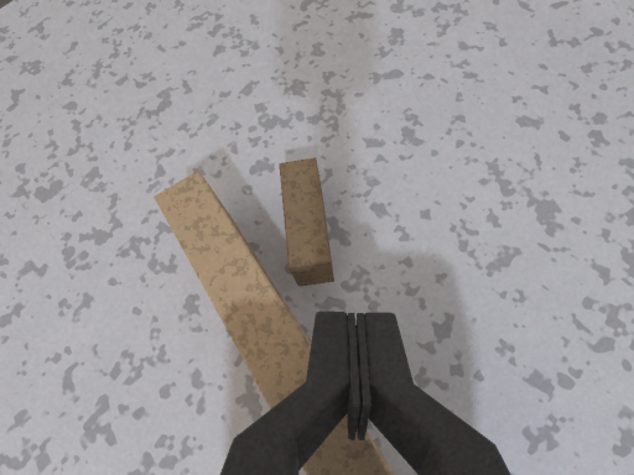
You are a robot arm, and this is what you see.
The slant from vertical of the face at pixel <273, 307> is 89 deg.
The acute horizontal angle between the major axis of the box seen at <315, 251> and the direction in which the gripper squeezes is 82 deg.
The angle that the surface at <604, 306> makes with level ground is 0 deg.
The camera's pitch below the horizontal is 67 deg.
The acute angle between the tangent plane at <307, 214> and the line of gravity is 90 deg.
